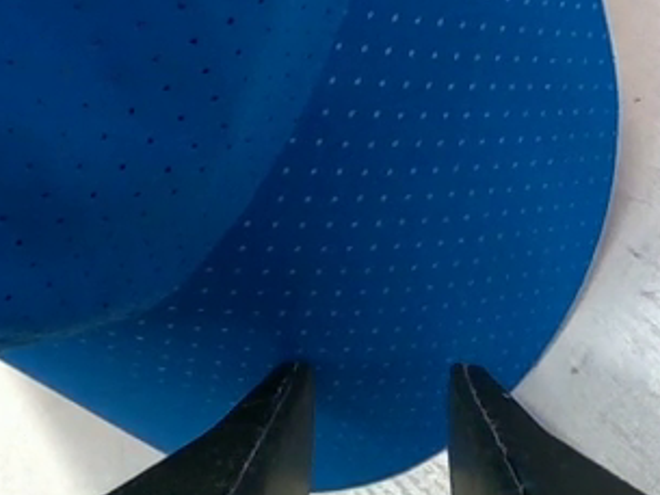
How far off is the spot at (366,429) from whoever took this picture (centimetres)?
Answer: ~16.7 centimeters
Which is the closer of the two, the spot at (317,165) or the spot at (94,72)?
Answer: the spot at (94,72)
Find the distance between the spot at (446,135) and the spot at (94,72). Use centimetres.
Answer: ~5.6 centimeters
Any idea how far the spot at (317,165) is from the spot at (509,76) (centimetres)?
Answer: ~3.2 centimeters
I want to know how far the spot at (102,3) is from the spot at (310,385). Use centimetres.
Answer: ~8.6 centimeters
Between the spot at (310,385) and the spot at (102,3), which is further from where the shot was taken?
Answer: the spot at (310,385)
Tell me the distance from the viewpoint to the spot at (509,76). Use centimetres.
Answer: ~12.2 centimeters
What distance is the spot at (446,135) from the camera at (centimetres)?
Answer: ~12.3 centimeters
